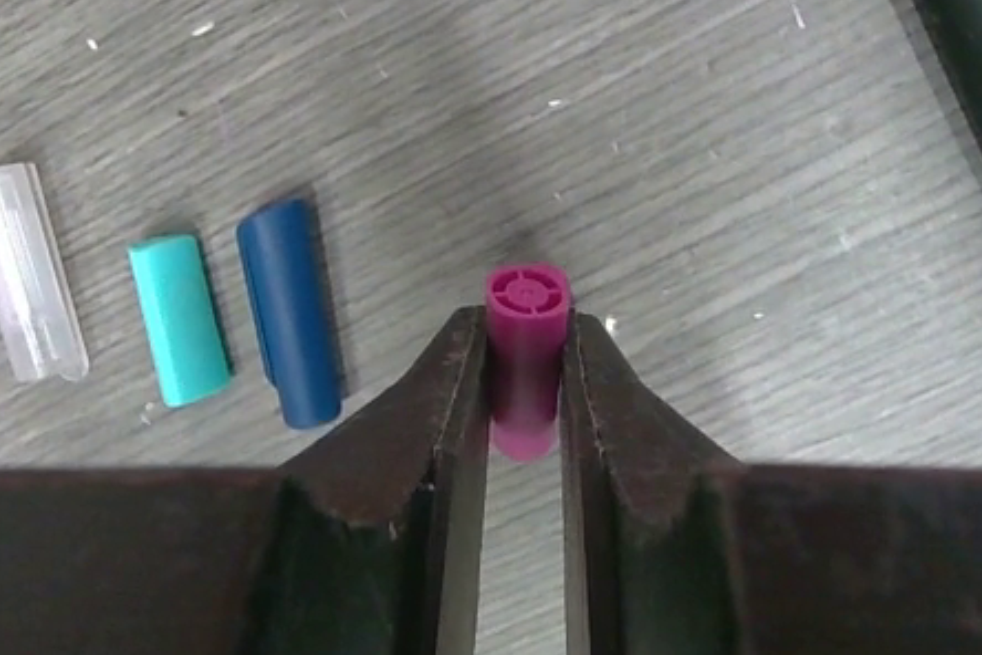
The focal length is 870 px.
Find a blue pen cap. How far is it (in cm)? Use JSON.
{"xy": [281, 279], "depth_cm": 15.3}
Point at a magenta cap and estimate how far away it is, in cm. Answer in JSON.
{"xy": [527, 297], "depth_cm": 12.4}
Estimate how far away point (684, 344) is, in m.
0.16
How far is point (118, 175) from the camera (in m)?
0.16
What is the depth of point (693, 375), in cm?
15.9
